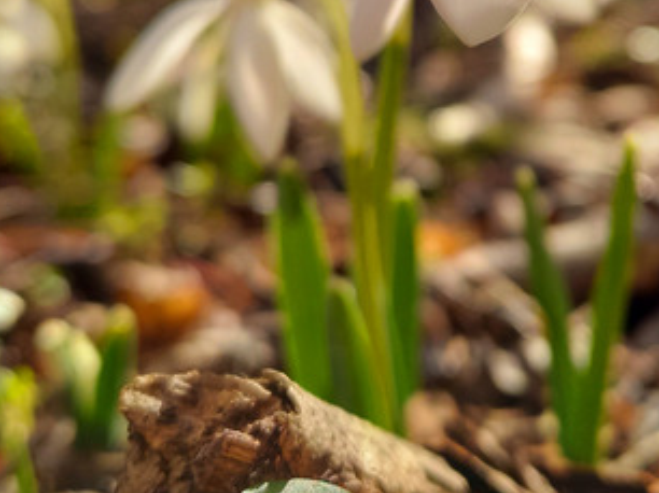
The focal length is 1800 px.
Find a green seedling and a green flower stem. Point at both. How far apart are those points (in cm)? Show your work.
Green seedling: at (604, 315), depth ≈ 23.8 cm
Green flower stem: at (358, 196), depth ≈ 23.5 cm
Difference across the image ≈ 3.6 cm
Depth difference = 23.8 - 23.5 = 0.3 cm
Total distance = √(difference across the image² + depth difference²) = √(3.6² + 0.3²) = 3.6 cm
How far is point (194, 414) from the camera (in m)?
0.18
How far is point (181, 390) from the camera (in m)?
0.18
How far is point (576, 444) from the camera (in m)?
0.24
